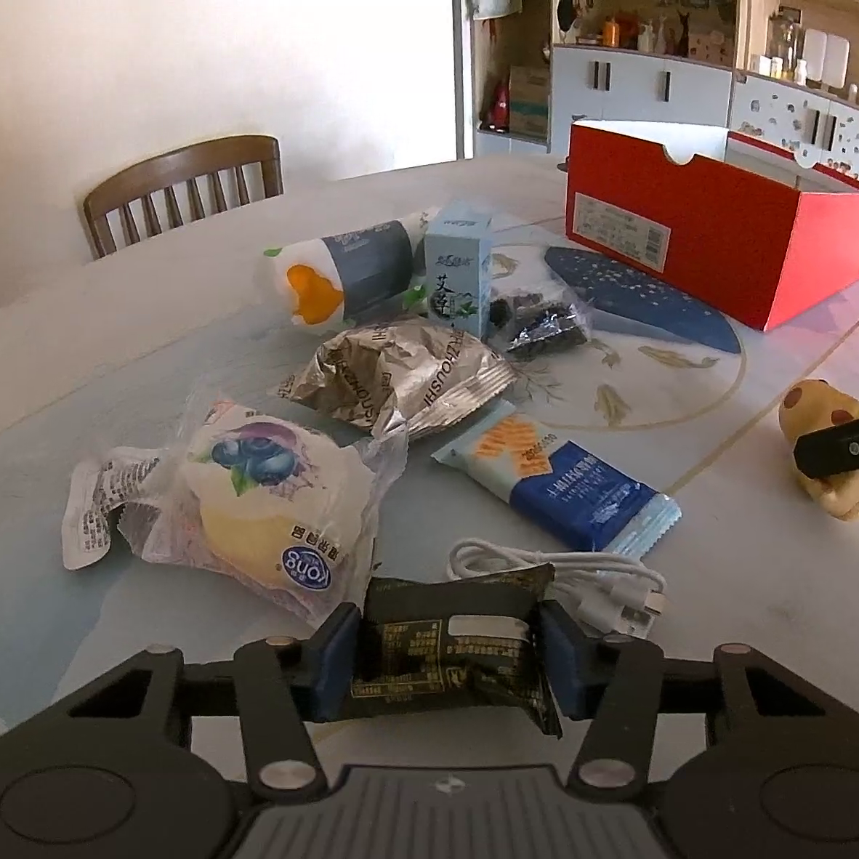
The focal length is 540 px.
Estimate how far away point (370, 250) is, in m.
0.271
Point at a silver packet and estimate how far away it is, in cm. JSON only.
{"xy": [403, 378], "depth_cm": 22.1}
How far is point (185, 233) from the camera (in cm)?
51.0
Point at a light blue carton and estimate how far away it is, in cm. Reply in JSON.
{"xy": [458, 273], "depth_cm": 26.7}
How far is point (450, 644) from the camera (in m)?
0.130
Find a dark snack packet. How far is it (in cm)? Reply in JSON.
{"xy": [454, 647], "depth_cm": 12.9}
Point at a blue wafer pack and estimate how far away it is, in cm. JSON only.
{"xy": [563, 484], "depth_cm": 20.8}
